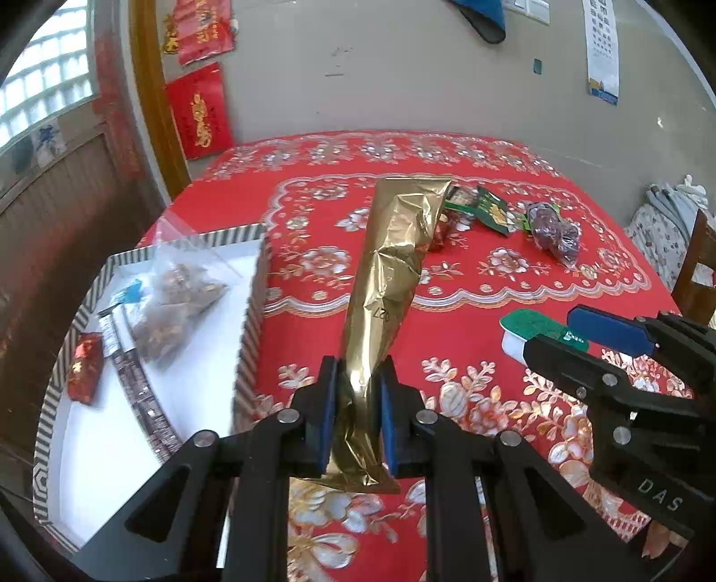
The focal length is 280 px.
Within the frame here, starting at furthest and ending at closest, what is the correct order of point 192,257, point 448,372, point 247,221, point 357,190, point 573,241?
point 357,190 → point 247,221 → point 573,241 → point 192,257 → point 448,372

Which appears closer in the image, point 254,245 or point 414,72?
point 254,245

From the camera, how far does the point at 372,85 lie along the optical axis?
0.526 m

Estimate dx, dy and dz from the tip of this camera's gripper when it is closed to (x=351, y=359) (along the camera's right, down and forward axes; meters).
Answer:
(-0.001, -0.010, -0.026)

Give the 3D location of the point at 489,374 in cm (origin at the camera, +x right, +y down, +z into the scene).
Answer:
(9.9, 5.8, 18.0)

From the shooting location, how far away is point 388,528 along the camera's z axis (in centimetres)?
11.5

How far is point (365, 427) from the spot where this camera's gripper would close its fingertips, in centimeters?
3.7

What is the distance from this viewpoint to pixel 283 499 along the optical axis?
49 mm

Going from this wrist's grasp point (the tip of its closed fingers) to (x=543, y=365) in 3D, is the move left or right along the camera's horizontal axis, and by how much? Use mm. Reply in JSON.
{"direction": "right", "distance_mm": 83}

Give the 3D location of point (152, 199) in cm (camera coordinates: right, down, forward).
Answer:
(-54.5, -26.0, 56.3)

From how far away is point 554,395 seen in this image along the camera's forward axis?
160 mm

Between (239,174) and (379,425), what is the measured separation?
49.6 centimetres

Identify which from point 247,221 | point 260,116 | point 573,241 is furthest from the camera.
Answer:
point 260,116

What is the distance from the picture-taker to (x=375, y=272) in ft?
0.382

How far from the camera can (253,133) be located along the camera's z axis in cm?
59.6

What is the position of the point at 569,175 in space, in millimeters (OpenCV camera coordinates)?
(725, -405, 652)

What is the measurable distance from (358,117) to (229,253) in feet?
1.763

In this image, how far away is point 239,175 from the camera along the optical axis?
17.39 inches

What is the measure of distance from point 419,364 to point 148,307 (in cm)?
21.1

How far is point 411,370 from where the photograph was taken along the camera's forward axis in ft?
0.612

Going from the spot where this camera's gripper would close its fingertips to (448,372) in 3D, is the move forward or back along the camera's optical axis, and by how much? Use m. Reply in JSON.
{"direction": "forward", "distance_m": 0.053}

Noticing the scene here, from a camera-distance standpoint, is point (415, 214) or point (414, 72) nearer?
point (415, 214)

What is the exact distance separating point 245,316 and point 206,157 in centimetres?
69.6

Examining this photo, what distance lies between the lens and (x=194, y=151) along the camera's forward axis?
23.70 inches

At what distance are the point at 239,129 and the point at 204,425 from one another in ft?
2.317

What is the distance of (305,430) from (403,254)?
0.084m

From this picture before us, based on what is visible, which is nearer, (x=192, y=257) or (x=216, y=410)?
(x=216, y=410)
